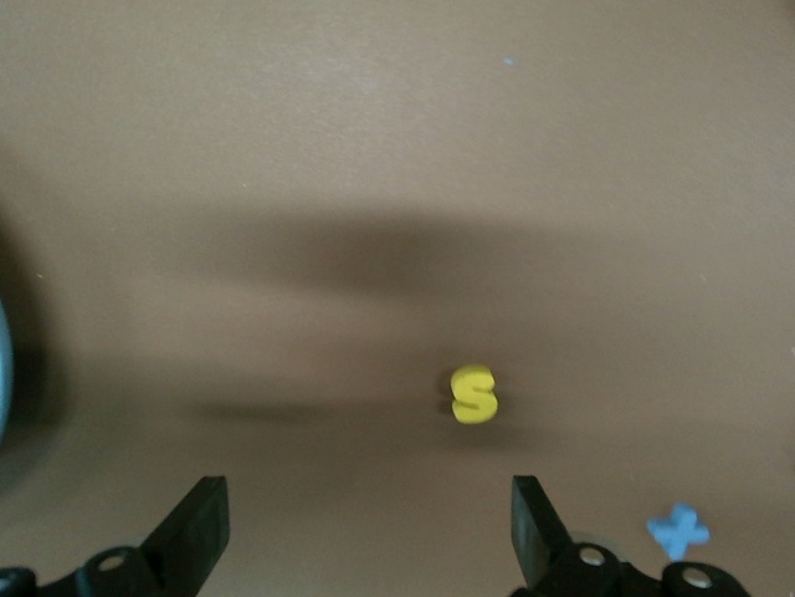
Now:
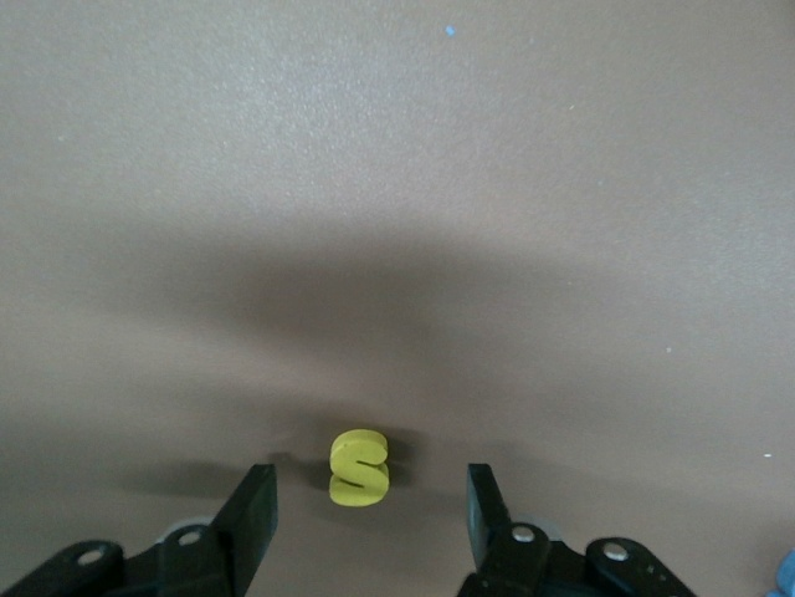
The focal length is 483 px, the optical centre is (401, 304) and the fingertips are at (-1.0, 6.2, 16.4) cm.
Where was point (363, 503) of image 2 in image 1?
[480, 420]
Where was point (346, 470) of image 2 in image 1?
[464, 396]
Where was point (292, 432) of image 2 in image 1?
[420, 370]
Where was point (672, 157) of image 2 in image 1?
[692, 128]
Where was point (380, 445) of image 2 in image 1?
[488, 375]
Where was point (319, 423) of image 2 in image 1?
[440, 362]
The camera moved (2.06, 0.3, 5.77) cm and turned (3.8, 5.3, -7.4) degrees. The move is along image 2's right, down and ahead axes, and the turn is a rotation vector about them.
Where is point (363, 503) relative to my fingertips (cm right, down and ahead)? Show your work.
Match in image 1: (480, 420)
Lens distortion: small
With the camera's turn undone = (480, 420) rotated by (-3.8, -5.3, 7.4) degrees = (418, 460)
Disparity in x = 418 − 363 = 55 px
Pixels from centre = 418 − 401 = 17 px
Depth = (focal length × move right − pixels from centre × move ahead) ÷ disparity = (483 × 2.06 − 17 × 5.77) ÷ 55 = (994.98 − 98.09) ÷ 55 = 896.89 ÷ 55 = 16.3 cm
Right of the camera = (x − centre x) × depth ÷ focal length = (363 − 401) × 16.3 ÷ 483 = -1.3 cm
Down from the camera = (y − centre y) × depth ÷ focal length = (503 − 304) × 16.3 ÷ 483 = 6.7 cm
From the fingertips = (right, down, depth) − fingertips = (-1.3, 6.7, 16.3) − (-1.0, 6.2, 16.4) = (-0.3, 0.5, -0.1) cm
Between the fingers? yes
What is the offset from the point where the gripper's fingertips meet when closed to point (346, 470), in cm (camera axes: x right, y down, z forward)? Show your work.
Match in image 1: (464, 396)
Lens distortion: small
With the camera's turn undone = (464, 396) rotated by (-3.8, -5.3, 7.4) degrees = (405, 433)
Disparity in x = 405 − 346 = 59 px
Pixels from centre = 405 − 401 = 4 px
Depth = (focal length × move right − pixels from centre × move ahead) ÷ disparity = (483 × 2.06 − 4 × 5.77) ÷ 59 = (994.98 − 23.08) ÷ 59 = 971.9 ÷ 59 = 16.5 cm
Right of the camera = (x − centre x) × depth ÷ focal length = (346 − 401) × 16.5 ÷ 483 = -1.9 cm
Down from the camera = (y − centre y) × depth ÷ focal length = (470 − 304) × 16.5 ÷ 483 = 5.7 cm
From the fingertips = (right, down, depth) − fingertips = (-1.9, 5.7, 16.5) − (-1.0, 6.2, 16.4) = (-0.9, -0.5, 0.1) cm
Between the fingers? yes
